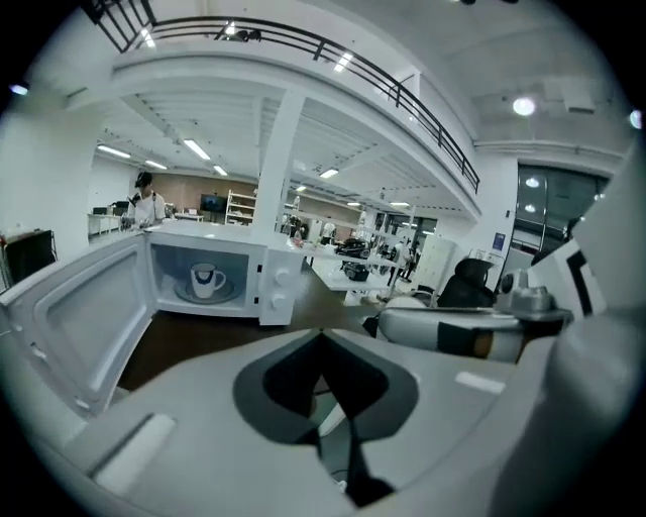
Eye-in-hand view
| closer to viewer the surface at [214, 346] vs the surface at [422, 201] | The surface at [214, 346]. |
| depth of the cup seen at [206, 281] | 15 inches. |
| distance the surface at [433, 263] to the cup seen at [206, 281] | 207 inches. |
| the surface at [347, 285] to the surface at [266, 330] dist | 70 inches. |
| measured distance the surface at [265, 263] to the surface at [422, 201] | 210 inches. |
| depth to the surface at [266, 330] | 16 inches. |
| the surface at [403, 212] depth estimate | 78 inches. |
